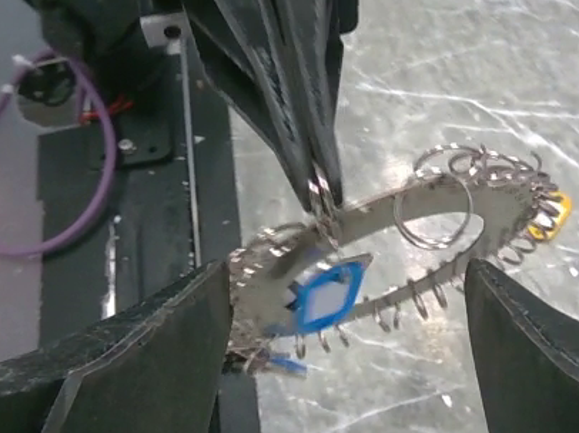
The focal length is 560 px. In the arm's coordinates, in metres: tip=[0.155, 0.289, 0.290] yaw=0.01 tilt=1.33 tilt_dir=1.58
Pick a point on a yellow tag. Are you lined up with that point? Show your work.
Yellow tag: at (562, 197)
Where the gripper would land if lowered vertically: (349, 305)
Gap right in the image ≈ 0.166 m
Gap up in the image ≈ 0.162 m
Image right, in the arm's axes = (cos(yaw), sin(yaw)) = (cos(0.01), sin(0.01)) = (1.000, 0.010)
Image up, in the arm's axes = (-sin(yaw), cos(yaw)) = (-0.010, 1.000)
Move = gap right · image right + gap up · image up = 0.166 · (1.000, 0.010) + 0.162 · (-0.010, 1.000) = (0.164, 0.164) m
New position = tip + move = (0.155, 0.289) + (0.164, 0.164) = (0.319, 0.453) m
Distance to move = √(0.164² + 0.164²) = 0.232 m
Lined up (within 0.02 m)? 0.232 ≥ 0.02, so no
